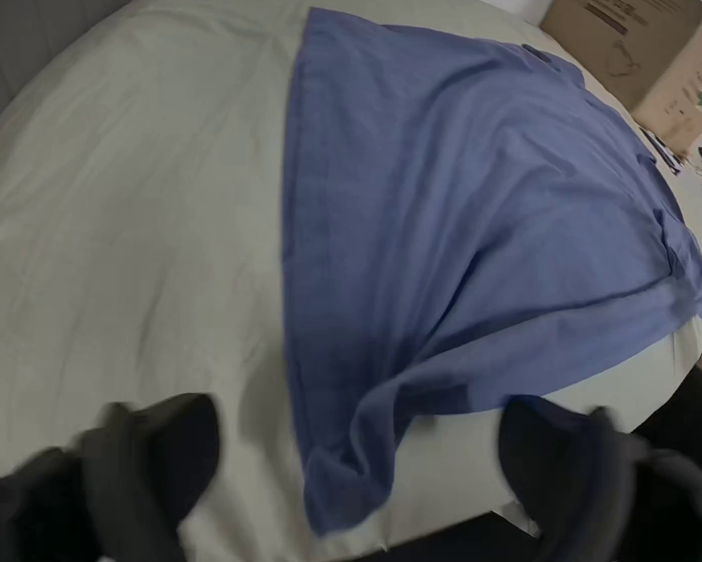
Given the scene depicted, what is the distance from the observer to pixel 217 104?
0.599ft

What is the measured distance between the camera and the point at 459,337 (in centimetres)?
14.3

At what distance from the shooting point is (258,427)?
0.111 meters

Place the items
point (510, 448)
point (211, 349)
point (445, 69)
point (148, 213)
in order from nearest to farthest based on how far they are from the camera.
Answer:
1. point (510, 448)
2. point (211, 349)
3. point (148, 213)
4. point (445, 69)

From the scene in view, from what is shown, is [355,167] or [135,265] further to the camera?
[355,167]

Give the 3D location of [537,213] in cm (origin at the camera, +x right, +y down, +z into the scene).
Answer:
(13.6, -4.8, 17.8)

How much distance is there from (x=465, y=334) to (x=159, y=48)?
17.01 inches

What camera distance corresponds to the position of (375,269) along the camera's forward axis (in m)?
0.148

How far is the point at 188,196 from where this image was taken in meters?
0.149

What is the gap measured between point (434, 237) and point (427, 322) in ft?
0.165

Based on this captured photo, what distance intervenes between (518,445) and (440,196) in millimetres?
144

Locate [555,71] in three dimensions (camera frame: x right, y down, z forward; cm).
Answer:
(39.6, -40.0, 35.9)

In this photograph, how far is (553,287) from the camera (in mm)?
161

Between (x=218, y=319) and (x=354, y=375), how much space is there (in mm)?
68

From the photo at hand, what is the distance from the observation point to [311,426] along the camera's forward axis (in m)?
0.115

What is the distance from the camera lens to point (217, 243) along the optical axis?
0.460 feet

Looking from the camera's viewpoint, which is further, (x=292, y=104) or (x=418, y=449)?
(x=292, y=104)

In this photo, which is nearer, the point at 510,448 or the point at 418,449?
the point at 510,448

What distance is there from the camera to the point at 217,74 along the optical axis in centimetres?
20.0

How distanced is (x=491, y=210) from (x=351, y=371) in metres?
0.134

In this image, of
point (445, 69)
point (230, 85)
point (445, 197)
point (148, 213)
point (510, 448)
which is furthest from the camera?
point (445, 69)

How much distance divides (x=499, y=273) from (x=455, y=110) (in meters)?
0.157

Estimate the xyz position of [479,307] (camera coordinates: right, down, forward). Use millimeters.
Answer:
(71, 15, 148)
